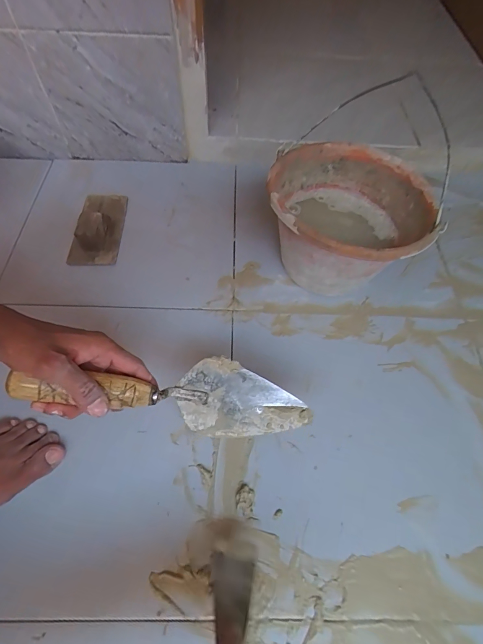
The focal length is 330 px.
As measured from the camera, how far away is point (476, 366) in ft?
1.743

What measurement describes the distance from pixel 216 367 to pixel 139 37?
57.0 centimetres

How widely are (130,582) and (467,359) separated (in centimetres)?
56.3

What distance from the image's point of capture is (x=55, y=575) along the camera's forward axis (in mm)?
386

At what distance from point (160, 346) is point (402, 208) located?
0.446m

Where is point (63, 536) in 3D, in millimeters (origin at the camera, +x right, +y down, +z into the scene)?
(-215, 260, 404)

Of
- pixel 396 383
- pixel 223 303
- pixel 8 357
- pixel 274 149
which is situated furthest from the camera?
pixel 274 149

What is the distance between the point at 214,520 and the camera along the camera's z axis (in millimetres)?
413

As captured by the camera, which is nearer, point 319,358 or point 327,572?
point 327,572

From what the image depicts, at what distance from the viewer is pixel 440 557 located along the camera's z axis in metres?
0.404

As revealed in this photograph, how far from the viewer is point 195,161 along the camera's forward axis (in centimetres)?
74.0

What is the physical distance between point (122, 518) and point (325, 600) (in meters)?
0.257

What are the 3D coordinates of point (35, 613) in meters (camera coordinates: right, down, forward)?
(-0.227, 0.321, 0.369)

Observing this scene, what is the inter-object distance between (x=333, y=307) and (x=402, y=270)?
0.525ft

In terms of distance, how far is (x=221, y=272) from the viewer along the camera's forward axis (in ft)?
1.980

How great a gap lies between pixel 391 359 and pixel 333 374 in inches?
3.99

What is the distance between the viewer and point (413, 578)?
394 millimetres

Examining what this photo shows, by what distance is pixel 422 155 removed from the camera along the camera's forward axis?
2.362ft

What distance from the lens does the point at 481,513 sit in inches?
16.78

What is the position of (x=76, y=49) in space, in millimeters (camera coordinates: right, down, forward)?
(-284, -468, 575)

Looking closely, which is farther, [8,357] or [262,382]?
[262,382]

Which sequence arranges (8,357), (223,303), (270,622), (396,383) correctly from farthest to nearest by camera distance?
(223,303) → (396,383) → (270,622) → (8,357)

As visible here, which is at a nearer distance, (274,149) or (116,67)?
(116,67)
